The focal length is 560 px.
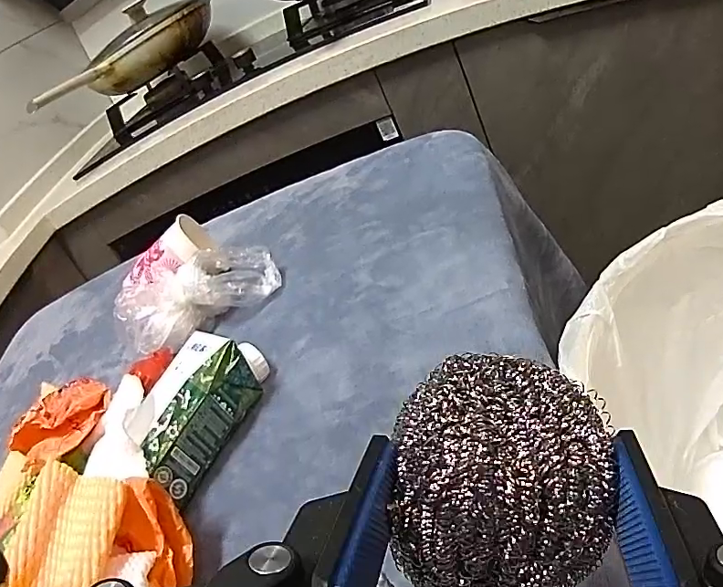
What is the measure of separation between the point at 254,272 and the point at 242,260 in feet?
0.052

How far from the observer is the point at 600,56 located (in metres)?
0.718

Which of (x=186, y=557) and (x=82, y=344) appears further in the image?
(x=82, y=344)

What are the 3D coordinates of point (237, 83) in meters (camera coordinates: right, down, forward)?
(-0.224, -0.350, 0.906)

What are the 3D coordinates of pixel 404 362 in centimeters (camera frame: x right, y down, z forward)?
(2.5, 4.0, 32.9)

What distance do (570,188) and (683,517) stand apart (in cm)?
85.7

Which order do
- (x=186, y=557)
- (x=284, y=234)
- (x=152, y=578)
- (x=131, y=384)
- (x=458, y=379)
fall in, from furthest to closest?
(x=284, y=234) > (x=131, y=384) > (x=186, y=557) > (x=152, y=578) > (x=458, y=379)

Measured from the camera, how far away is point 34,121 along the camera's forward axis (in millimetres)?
1136

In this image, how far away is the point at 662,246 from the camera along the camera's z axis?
29.7cm

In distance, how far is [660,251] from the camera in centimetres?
29.8

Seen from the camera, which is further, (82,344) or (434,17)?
(434,17)

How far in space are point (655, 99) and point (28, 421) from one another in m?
0.873

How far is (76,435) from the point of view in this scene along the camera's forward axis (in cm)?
33.8

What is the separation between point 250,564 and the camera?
0.080 metres

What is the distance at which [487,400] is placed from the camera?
0.108m

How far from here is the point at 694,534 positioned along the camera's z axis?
7.3 centimetres

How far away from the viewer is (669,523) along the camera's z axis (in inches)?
3.03

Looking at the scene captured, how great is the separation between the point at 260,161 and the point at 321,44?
0.685 ft

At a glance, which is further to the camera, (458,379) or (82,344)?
(82,344)

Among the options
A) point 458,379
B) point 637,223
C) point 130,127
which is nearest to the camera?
point 458,379

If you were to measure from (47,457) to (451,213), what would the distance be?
13.47 inches

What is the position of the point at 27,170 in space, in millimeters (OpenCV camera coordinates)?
(-772, -271, 1098)

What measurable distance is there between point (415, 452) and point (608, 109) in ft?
2.651
